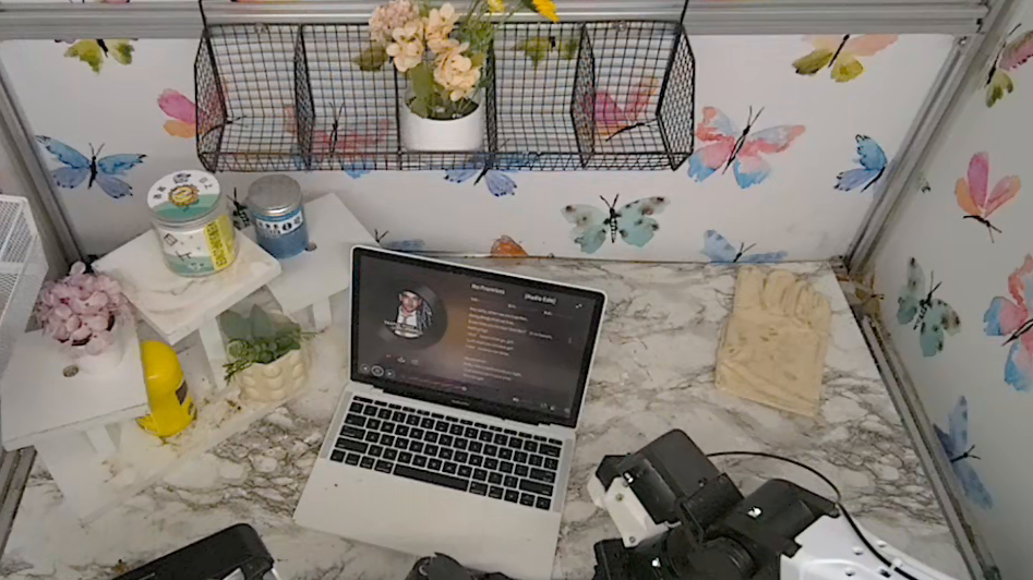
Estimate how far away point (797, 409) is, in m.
1.064
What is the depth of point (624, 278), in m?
1.225
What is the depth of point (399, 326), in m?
1.013
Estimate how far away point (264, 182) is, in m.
0.989
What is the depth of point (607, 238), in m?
1.241
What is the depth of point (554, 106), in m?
1.027
